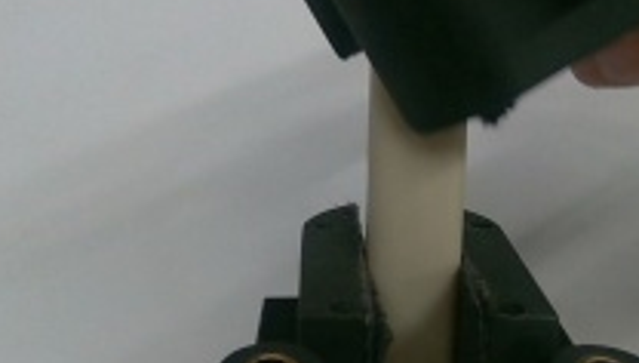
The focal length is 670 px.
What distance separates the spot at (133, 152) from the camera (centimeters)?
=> Depth: 26.0 centimeters.
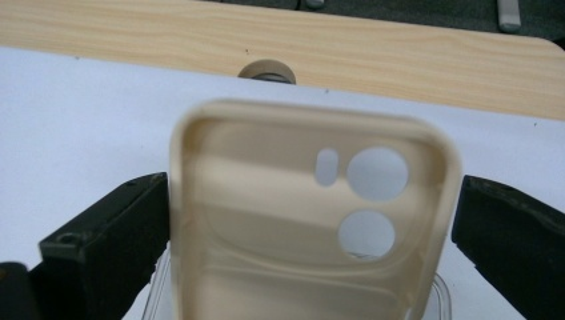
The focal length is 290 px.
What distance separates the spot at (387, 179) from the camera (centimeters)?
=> Depth: 18.3 centimeters.
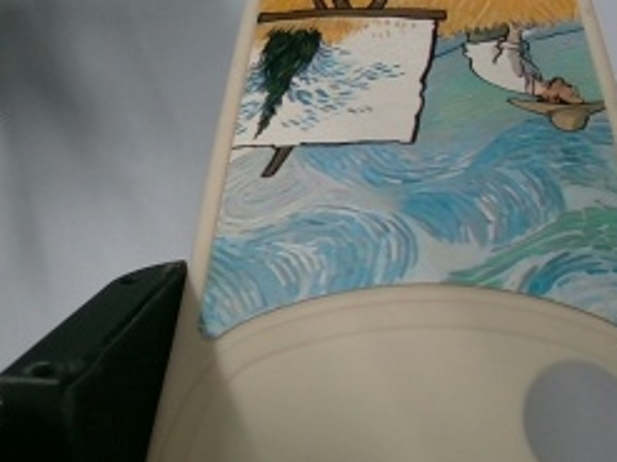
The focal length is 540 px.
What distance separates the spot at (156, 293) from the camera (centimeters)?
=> Depth: 8.1 centimeters.
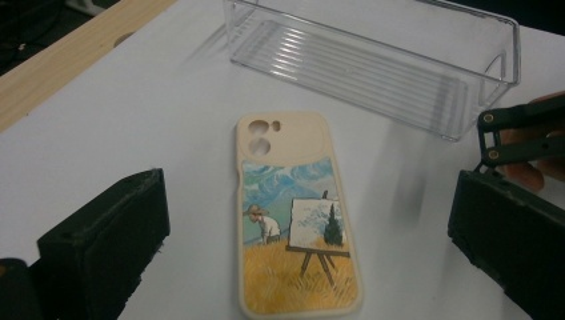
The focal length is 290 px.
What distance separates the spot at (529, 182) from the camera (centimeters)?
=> Depth: 17.4 centimeters.
